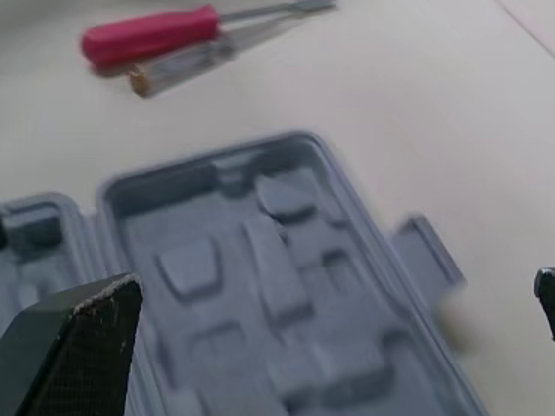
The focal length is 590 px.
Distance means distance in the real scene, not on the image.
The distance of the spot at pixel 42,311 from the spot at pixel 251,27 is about 353 millimeters.
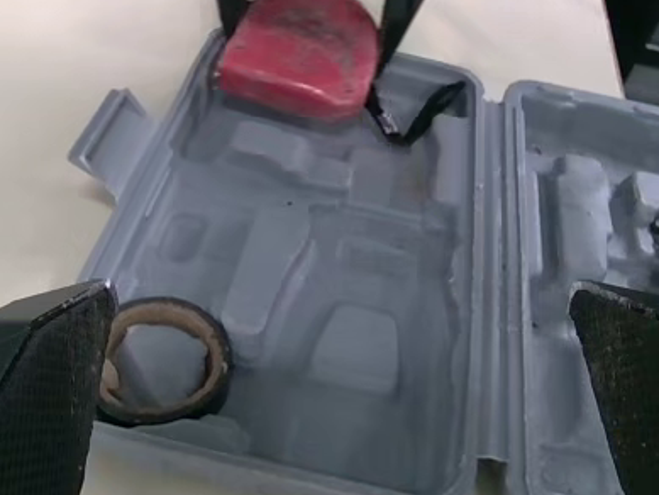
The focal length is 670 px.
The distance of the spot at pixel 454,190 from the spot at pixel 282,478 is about 127 millimeters.
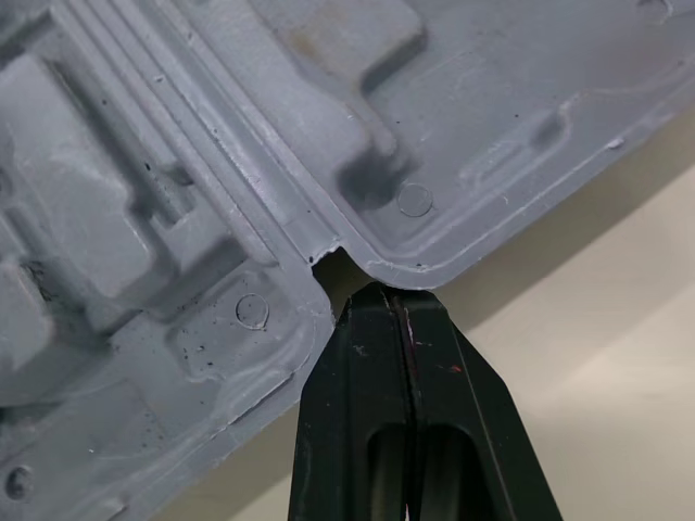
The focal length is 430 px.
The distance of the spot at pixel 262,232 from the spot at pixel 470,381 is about 50 millimeters.
